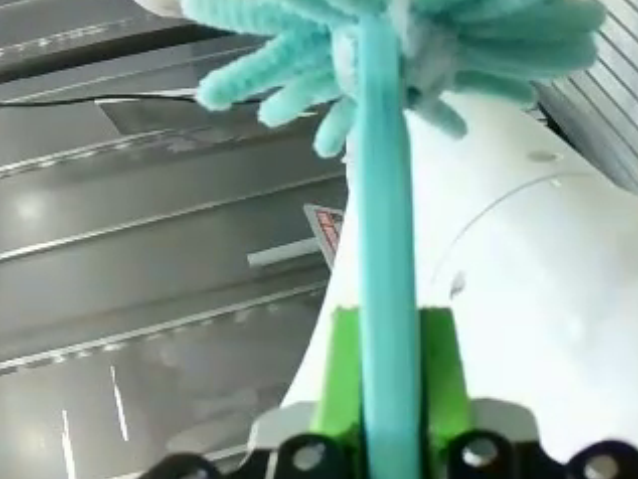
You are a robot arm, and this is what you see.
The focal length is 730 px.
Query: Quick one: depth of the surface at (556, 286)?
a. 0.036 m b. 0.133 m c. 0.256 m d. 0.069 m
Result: c. 0.256 m
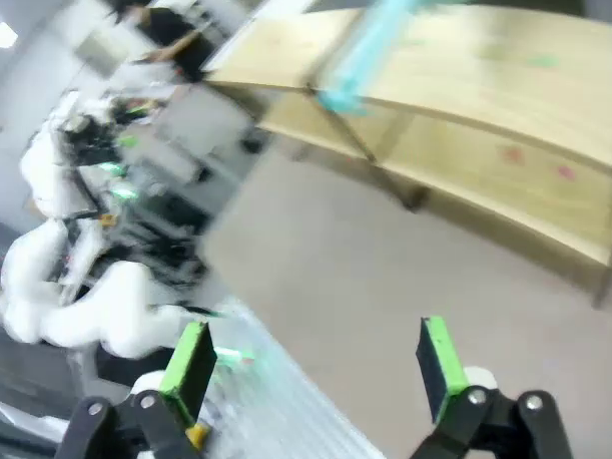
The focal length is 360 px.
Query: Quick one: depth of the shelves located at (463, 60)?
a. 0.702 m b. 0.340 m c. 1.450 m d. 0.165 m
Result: b. 0.340 m
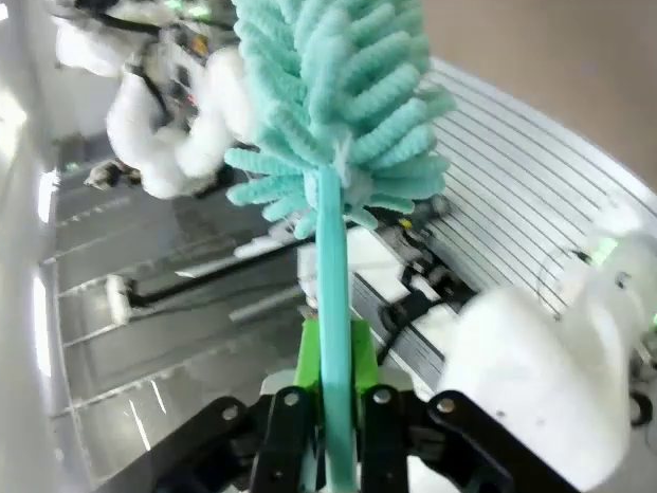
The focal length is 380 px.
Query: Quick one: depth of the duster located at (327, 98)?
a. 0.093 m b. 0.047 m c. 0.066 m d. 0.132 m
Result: d. 0.132 m
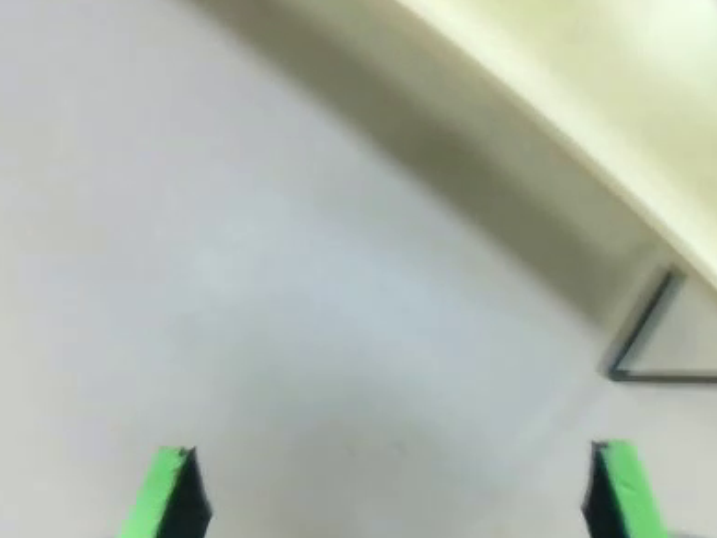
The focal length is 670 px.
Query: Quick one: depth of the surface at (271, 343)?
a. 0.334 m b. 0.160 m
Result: a. 0.334 m
